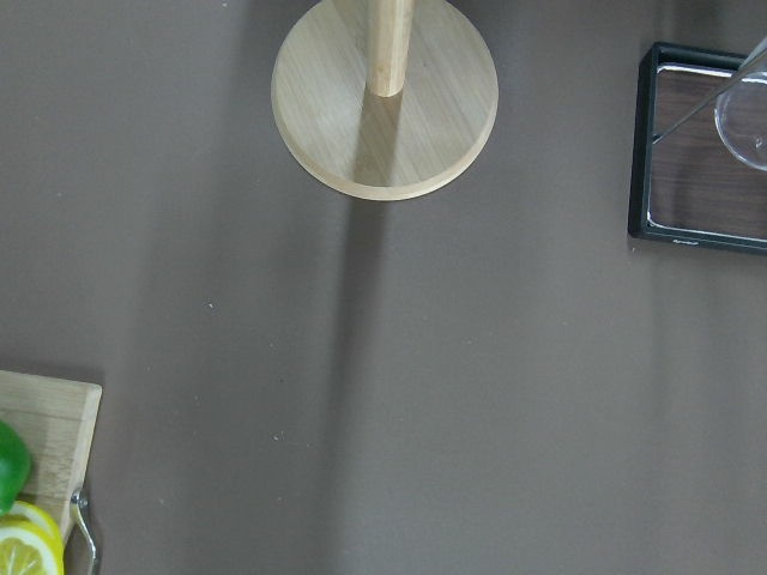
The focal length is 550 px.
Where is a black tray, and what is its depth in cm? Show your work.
Pixel: (701, 157)
Edge pixels: (696, 245), (711, 51)
Apparent size = sqrt((711 - 696)^2 + (245 - 51)^2) = 195 px
Physical size: about 13.7 cm
Depth = focal length * physical size / apparent size = 550 * 13.7 / 195 = 38.6 cm
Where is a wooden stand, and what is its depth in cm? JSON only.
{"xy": [384, 97], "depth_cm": 36.4}
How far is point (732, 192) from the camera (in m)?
0.369
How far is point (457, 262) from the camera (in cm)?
36.1
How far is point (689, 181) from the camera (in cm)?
36.9
